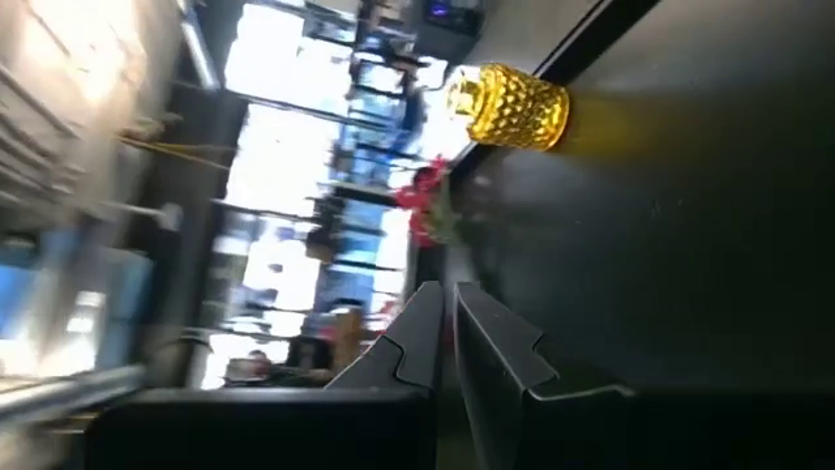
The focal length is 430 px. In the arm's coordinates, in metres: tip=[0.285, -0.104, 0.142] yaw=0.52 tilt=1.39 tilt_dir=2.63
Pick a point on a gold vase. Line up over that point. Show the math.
Gold vase: at (512, 105)
Spot straight below the gripper: right of the image
Error right in the image ≈ -0.092 m
Error up in the image ≈ 0.251 m
Image right, in the arm's axes = (cos(yaw), sin(yaw)) = (cos(0.52), sin(0.52)) = (0.868, 0.497)
Image up, in the arm's axes = (-sin(yaw), cos(yaw)) = (-0.497, 0.868)
Move = error right × image right + error up × image up = -0.092 × (0.868, 0.497) + 0.251 × (-0.497, 0.868) = (-0.205, 0.172) m
Goal = tip + move = (0.285, -0.104) + (-0.205, 0.172) = (0.080, 0.068) m
Distance to move = √((-0.205)² + 0.172²) = 0.268 m
Lined up to begin with (within 0.02 m)? 0.268 ≥ 0.02, so no
